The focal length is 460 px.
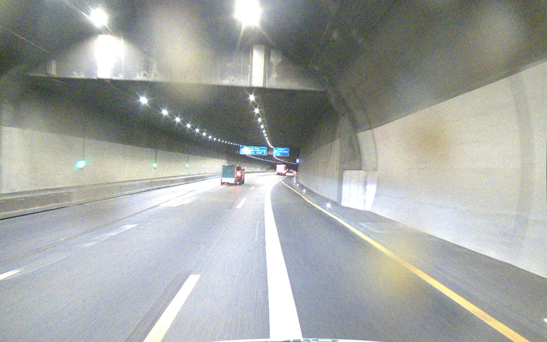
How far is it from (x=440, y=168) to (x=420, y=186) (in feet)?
4.57

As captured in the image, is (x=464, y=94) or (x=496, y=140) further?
(x=464, y=94)

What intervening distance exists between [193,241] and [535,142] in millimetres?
6562

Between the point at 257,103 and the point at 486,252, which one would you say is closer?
the point at 486,252

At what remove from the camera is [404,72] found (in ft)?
39.3

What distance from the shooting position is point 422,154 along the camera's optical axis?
12573 mm

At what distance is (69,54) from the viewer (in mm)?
20777

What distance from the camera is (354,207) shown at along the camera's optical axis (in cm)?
1881

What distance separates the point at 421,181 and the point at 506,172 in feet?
14.5

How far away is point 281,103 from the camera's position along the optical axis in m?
26.2

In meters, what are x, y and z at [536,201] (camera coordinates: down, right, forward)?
(0.49, 4.07, 7.25)

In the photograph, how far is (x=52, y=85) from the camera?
74.9ft

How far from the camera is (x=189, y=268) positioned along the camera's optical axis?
7.02m

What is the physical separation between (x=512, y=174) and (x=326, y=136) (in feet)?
63.7

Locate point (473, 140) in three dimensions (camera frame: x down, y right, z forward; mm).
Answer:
(-549, 3997, 9381)

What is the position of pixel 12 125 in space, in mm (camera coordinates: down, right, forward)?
(-1894, -12478, 21620)

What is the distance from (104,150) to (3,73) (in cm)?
1441

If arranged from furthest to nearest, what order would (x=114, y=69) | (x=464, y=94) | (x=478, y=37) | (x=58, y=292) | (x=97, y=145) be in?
(x=97, y=145)
(x=114, y=69)
(x=464, y=94)
(x=478, y=37)
(x=58, y=292)

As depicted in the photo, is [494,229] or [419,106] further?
[419,106]

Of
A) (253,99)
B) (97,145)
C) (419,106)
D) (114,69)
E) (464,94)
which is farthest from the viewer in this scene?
(97,145)

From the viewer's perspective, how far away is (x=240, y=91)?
73.1 ft

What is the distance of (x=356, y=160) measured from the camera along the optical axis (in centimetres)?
2031

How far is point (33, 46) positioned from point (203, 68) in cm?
700
